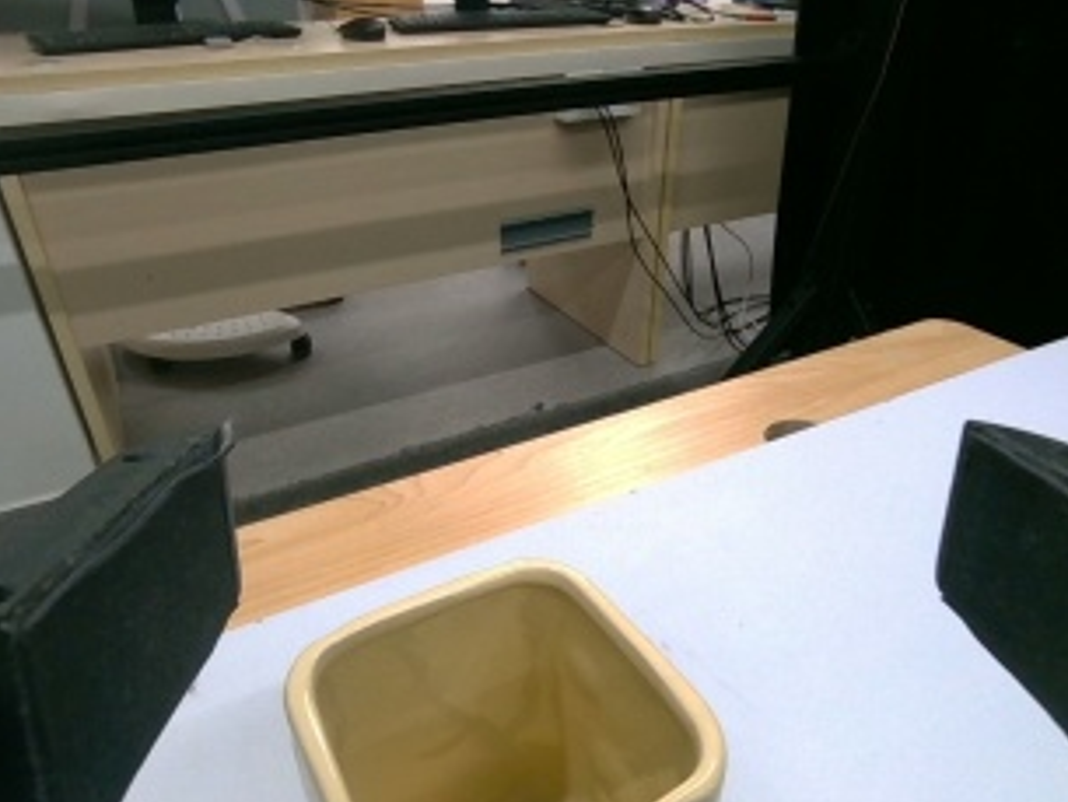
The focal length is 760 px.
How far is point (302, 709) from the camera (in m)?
0.170
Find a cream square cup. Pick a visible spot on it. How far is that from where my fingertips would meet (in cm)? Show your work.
Where the fingertips would meet: at (573, 460), depth ≈ 11.4 cm
Cream square cup: at (495, 712), depth ≈ 22.6 cm
Forward = object depth - fingertip depth = 22.6 - 11.4 = 11.2 cm
Right of the fingertips ≈ -1.4 cm
Down from the fingertips ≈ 8.3 cm
Total distance = √(forward² + right² + down²) = √(11.2² + (-1.4)² + 8.3²) = 14.0 cm
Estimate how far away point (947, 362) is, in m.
0.576
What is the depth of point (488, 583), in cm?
20.7
